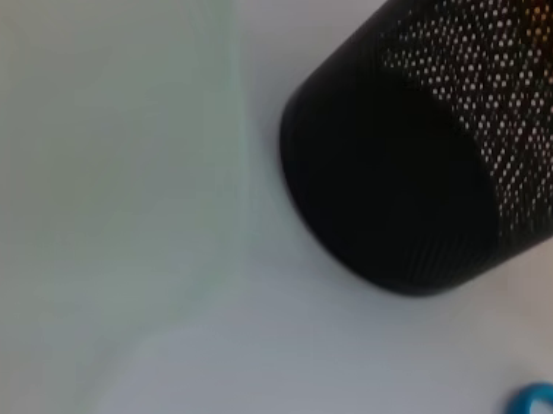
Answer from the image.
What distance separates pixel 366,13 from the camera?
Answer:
That's 0.309 meters.
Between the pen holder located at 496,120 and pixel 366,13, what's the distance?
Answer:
0.113 meters
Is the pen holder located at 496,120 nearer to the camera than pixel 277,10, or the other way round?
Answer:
I'd say the pen holder located at 496,120.
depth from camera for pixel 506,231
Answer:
About 0.232 meters.
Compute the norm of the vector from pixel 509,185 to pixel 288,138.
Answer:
Somewhere around 0.066 meters.
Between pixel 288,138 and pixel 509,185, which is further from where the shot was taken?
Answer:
Probably pixel 288,138.
